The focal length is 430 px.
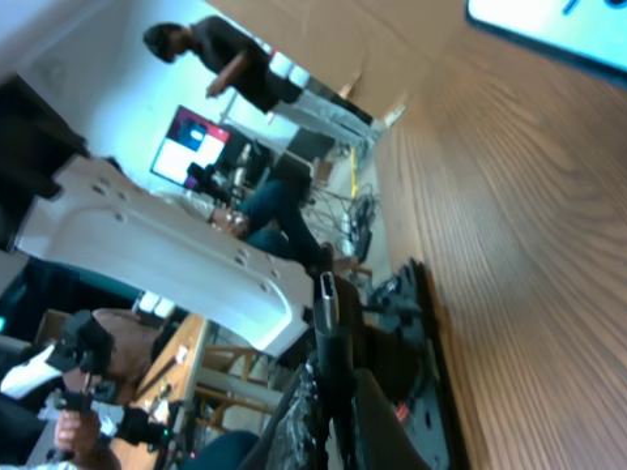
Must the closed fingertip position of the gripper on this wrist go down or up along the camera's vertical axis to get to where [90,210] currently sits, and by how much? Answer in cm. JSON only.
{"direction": "up", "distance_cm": 5.0}

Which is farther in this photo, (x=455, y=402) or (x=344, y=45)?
(x=344, y=45)

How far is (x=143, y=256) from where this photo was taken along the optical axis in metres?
0.30

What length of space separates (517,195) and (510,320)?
0.13m

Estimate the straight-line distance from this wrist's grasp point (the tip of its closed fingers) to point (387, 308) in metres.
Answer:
0.40

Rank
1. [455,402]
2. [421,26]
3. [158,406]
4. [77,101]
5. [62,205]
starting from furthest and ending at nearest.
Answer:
[77,101], [158,406], [421,26], [455,402], [62,205]

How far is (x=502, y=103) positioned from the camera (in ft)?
1.66

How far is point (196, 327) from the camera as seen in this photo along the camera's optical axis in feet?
5.15

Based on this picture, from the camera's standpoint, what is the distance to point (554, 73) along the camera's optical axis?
444 millimetres

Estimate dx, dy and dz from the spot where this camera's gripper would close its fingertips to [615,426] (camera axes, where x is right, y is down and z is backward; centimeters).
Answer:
(18.1, 8.5, -15.3)

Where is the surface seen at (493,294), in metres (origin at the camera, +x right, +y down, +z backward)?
(0.169, 0.056, -0.386)

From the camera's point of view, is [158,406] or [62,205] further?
[158,406]

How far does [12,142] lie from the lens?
273 millimetres

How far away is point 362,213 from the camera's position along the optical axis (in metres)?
2.61

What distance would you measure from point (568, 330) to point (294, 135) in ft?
10.80

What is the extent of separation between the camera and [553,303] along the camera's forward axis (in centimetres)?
32.4

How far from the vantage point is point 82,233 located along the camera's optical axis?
278 millimetres

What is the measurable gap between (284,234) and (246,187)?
0.70 metres

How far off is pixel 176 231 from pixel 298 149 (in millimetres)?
3269

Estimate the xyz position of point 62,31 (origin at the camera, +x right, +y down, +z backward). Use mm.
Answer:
(-125, -101, -220)

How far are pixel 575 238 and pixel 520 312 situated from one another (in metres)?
0.08

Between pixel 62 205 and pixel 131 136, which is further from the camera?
pixel 131 136

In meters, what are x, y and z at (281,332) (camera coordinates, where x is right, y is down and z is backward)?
(-0.024, 0.074, -0.328)

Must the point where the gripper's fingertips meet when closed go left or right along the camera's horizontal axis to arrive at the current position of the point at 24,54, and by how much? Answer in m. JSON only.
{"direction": "left", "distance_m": 0.151}

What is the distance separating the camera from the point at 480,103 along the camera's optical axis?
0.55 m

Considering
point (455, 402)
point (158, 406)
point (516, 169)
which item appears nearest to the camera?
point (455, 402)

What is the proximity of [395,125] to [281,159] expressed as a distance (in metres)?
2.77
